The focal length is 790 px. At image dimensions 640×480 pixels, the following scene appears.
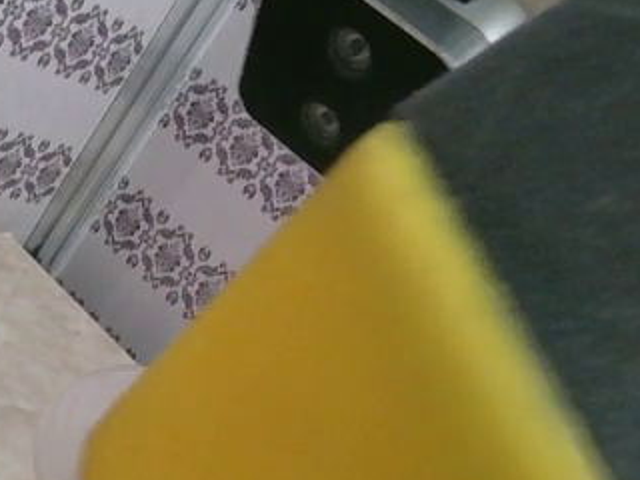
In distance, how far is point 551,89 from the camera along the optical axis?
0.066 metres

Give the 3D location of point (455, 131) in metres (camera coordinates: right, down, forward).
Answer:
(0.010, -0.008, 0.062)

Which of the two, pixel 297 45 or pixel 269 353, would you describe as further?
pixel 297 45

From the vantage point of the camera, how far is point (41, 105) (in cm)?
70.1

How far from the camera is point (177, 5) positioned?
76.9cm

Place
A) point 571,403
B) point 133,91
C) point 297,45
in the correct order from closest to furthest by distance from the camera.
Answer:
point 571,403 < point 297,45 < point 133,91

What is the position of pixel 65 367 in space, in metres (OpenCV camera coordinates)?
(-0.206, 0.102, 0.610)

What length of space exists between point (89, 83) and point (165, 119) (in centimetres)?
8.9

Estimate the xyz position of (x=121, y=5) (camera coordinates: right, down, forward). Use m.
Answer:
(-0.179, -0.211, 0.707)

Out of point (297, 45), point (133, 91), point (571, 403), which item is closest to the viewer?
point (571, 403)

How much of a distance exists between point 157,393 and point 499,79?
0.037 meters

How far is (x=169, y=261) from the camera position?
2.582 ft

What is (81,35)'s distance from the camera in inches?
27.13

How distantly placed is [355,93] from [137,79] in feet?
2.212

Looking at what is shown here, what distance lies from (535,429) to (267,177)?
716 millimetres

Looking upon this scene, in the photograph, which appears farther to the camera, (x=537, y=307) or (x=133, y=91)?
(x=133, y=91)

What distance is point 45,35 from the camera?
0.655m

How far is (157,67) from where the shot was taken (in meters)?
0.782

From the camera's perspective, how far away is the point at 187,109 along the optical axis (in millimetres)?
791

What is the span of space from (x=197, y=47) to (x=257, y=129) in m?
0.103

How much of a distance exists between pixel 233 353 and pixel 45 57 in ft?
2.204

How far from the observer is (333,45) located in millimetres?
146
